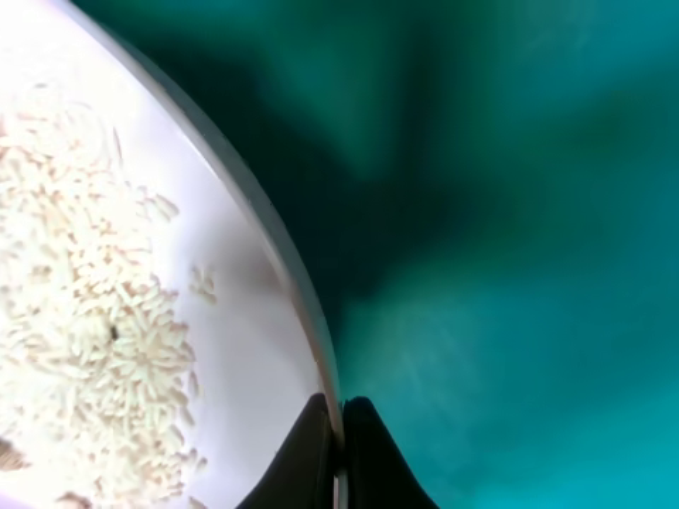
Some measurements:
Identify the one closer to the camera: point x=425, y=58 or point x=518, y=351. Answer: Point x=425, y=58.
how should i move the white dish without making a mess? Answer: keep it level and move it slowly so the loose grains don't spill over the edge.
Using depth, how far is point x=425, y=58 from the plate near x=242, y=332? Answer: 79 millimetres.
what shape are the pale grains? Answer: small, thin and elongated
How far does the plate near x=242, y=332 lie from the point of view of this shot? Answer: 120 millimetres.
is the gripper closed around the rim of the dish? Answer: yes, it looks that way
